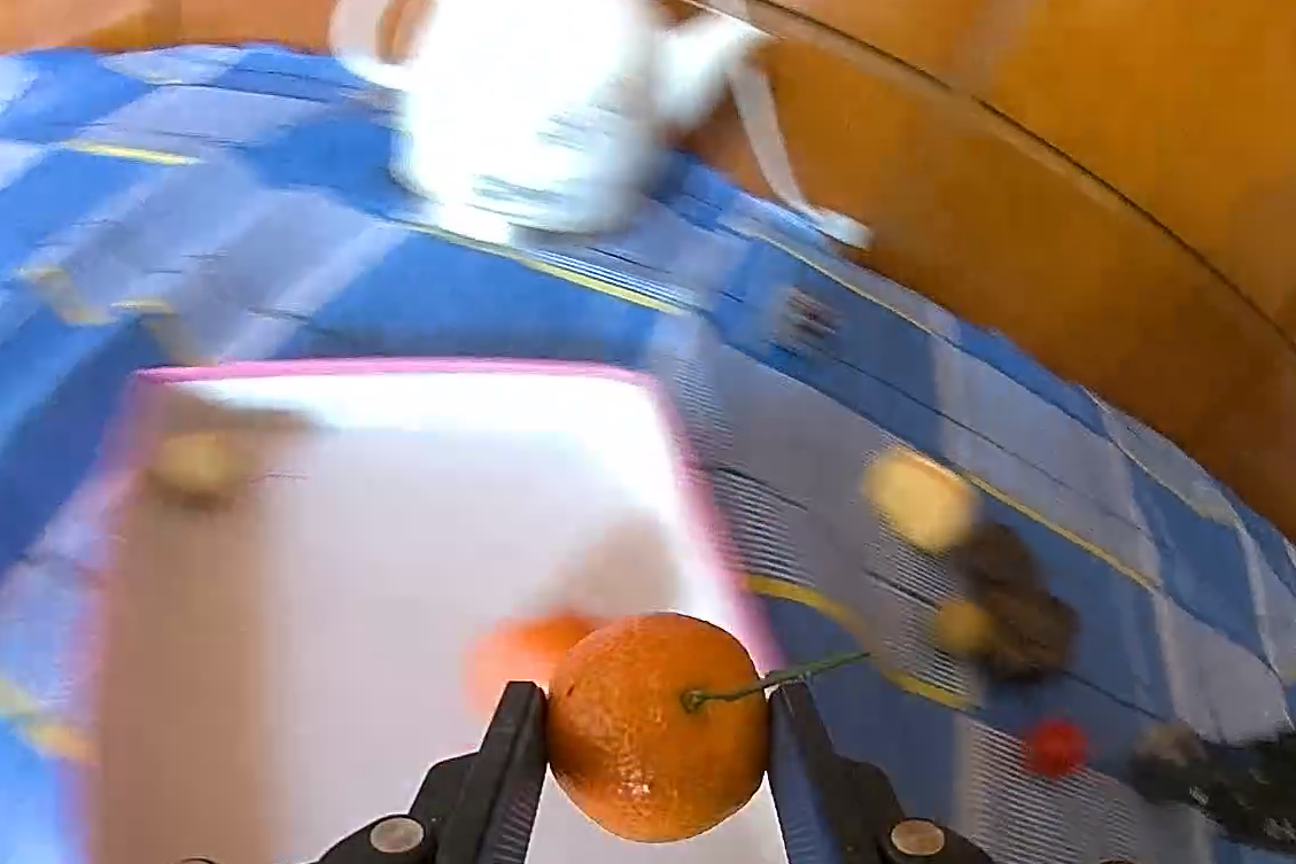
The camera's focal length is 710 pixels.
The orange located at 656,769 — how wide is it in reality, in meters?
That'd be about 0.033 meters.
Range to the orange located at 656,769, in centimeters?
9.3 centimeters.
